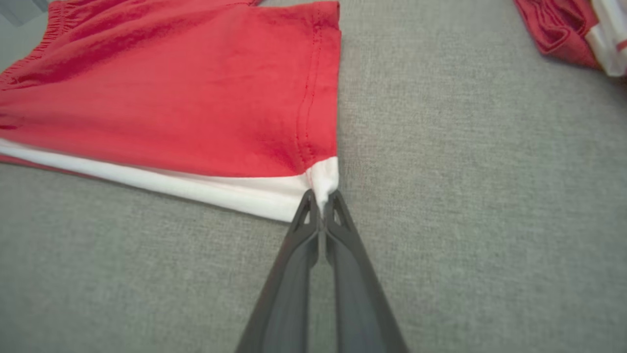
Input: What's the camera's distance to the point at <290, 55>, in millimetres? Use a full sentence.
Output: The z-distance from the camera to the point at <290, 55> is 155 mm.
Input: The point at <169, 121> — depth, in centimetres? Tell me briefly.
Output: The point at <169, 121> is at a depth of 14.5 cm.
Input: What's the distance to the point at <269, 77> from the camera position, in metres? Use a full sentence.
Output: Relative to the camera, the point at <269, 77> sits at a depth of 0.150 m.
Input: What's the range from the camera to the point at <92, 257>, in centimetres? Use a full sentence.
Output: The distance between the lens and the point at <92, 257> is 11.8 cm.
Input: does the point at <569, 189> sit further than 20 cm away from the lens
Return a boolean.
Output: False
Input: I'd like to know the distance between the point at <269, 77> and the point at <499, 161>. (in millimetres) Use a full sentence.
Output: The segment joining the point at <269, 77> and the point at <499, 161> has a length of 132 mm.
